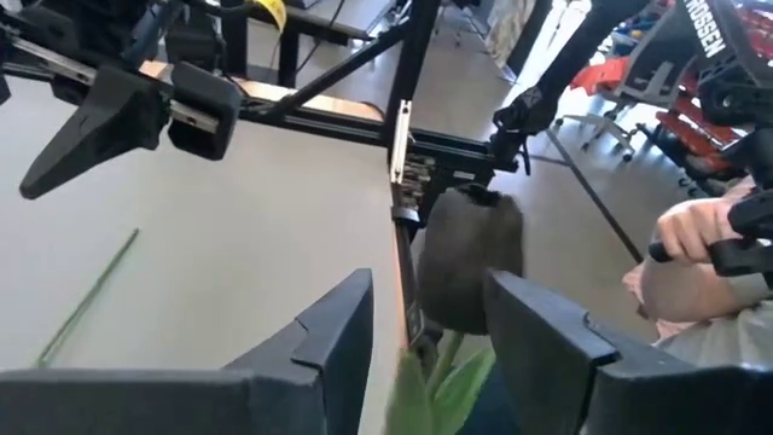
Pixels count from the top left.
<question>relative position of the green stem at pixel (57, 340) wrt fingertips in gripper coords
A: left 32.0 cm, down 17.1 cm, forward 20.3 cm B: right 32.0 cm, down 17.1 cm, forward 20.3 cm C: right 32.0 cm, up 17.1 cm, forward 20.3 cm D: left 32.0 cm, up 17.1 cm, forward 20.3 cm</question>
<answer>A: left 32.0 cm, down 17.1 cm, forward 20.3 cm</answer>
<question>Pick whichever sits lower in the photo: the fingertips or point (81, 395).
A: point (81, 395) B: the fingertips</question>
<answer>A: point (81, 395)</answer>
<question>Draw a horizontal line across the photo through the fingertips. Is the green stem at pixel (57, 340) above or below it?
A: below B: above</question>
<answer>A: below</answer>
